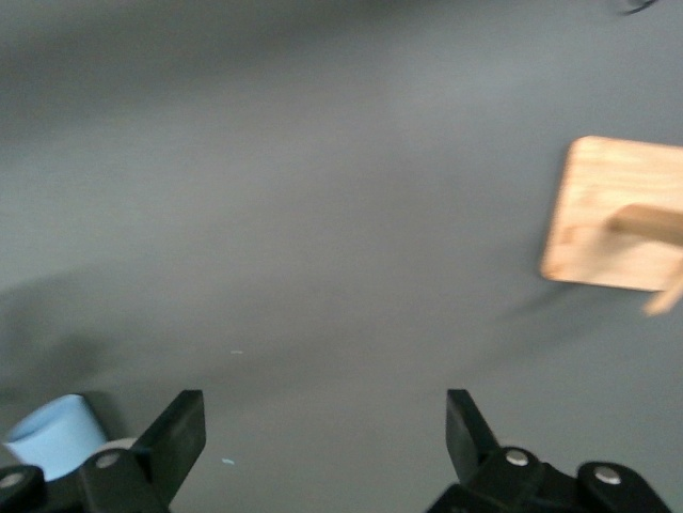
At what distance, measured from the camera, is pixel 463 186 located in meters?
0.464

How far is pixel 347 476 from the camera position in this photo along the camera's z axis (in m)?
0.552

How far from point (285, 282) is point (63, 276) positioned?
267 millimetres

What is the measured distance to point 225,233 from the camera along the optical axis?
1.568ft

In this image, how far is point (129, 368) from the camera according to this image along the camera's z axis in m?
0.518

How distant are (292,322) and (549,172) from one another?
342 millimetres

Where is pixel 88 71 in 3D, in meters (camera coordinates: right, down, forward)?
(-0.275, -0.200, 0.438)

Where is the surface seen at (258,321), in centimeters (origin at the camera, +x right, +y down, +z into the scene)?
(-10.4, 7.6, 50.2)

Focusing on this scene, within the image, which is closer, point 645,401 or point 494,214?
point 494,214

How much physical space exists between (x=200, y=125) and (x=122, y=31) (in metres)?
0.121

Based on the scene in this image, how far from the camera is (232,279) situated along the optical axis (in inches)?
19.31

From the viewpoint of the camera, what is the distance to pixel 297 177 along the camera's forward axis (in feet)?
1.519

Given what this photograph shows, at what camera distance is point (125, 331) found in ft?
1.663

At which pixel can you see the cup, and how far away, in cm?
(51,438), 46.7 cm

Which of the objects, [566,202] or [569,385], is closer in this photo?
[566,202]

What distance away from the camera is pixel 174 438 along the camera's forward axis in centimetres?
12.6

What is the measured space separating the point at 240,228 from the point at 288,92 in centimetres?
15.9

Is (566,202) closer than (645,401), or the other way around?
(566,202)
